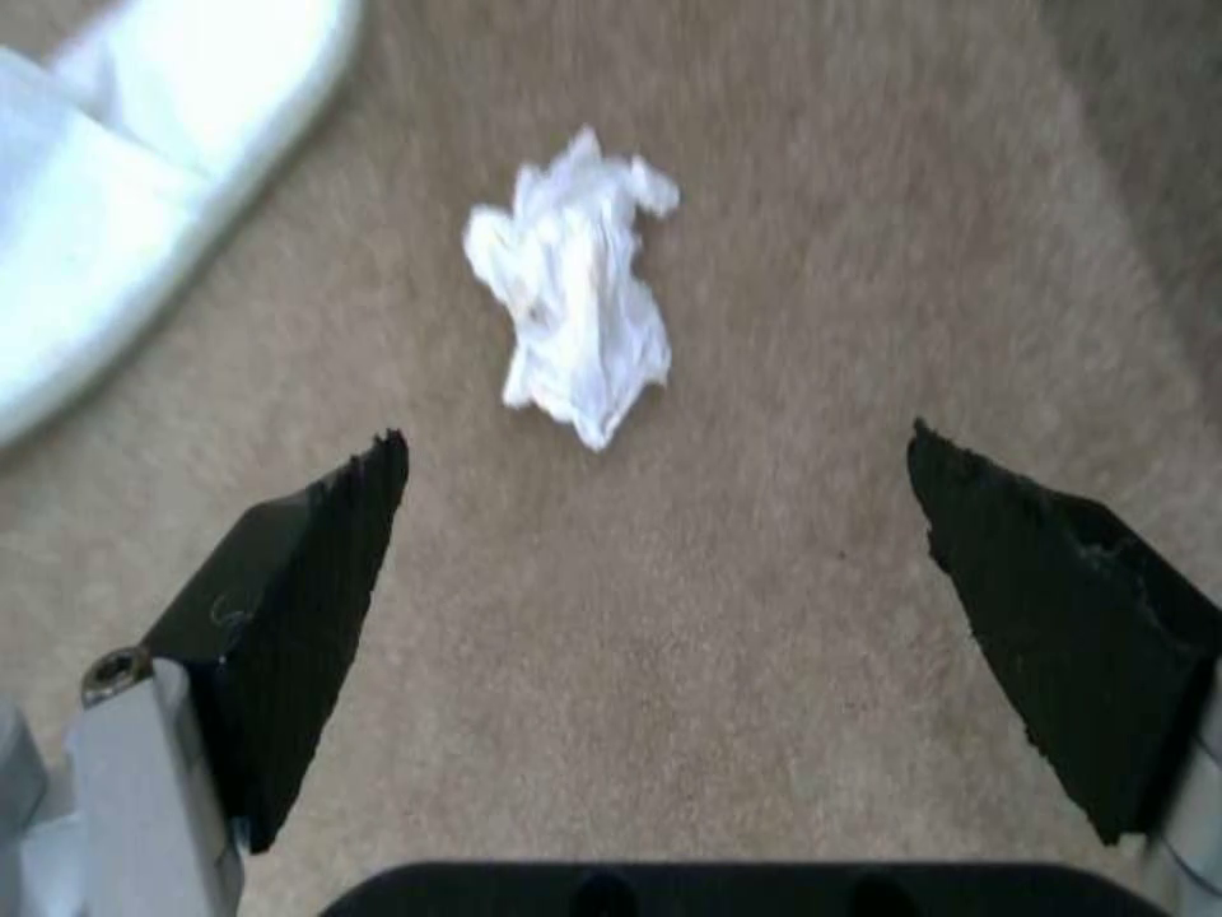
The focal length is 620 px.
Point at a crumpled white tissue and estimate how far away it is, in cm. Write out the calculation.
Location: (574, 283)
Endpoints: (481, 282), (652, 293)
Apparent size = sqrt((652 - 481)^2 + (293 - 282)^2) = 171 px
True size: about 7.8 cm
Depth = focal length * true size / apparent size = 620 * 7.8 / 171 = 28.3 cm
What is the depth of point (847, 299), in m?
0.308
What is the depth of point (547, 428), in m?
0.286
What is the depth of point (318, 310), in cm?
28.4
